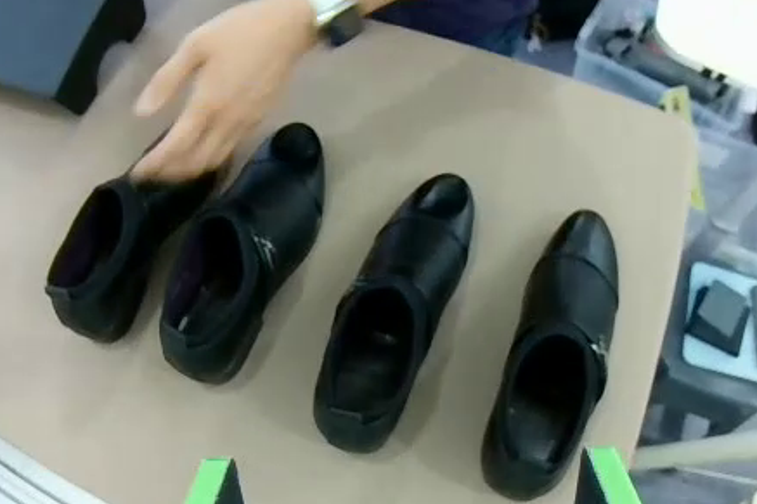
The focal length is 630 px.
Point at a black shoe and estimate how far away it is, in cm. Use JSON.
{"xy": [387, 319], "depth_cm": 52.3}
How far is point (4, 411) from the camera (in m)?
0.53
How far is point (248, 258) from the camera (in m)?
0.50
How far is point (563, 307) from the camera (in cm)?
50.1
